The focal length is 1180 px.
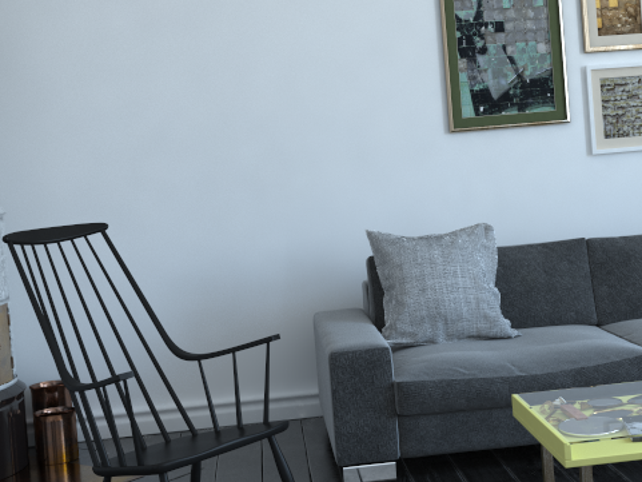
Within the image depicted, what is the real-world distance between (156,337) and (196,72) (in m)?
1.17

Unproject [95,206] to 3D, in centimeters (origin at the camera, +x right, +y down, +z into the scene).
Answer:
(-98, -16, 519)

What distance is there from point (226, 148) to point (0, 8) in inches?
44.6

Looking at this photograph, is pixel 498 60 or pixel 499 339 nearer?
pixel 499 339

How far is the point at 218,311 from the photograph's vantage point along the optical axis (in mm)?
5257

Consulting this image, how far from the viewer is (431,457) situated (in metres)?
4.47

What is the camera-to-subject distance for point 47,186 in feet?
17.0

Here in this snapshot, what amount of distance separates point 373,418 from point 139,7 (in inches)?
84.5

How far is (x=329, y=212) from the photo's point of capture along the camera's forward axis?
526cm

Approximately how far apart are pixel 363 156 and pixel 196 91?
790 mm

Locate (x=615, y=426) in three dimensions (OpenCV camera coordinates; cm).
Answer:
(272, 171, 1081)

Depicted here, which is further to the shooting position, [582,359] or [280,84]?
[280,84]

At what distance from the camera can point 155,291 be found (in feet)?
17.2

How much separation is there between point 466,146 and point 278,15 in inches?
40.4

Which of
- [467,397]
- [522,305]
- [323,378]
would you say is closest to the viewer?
[467,397]

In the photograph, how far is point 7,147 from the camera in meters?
5.15

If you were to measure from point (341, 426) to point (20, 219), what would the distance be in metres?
1.86

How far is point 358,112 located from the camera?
17.2 ft

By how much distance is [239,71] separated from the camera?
5184 millimetres

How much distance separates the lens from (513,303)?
192 inches

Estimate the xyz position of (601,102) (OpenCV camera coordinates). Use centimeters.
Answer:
(128, -63, 528)

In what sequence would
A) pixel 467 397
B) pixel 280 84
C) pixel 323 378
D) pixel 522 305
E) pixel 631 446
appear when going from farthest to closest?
pixel 280 84 → pixel 522 305 → pixel 323 378 → pixel 467 397 → pixel 631 446

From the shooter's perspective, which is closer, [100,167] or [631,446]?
[631,446]
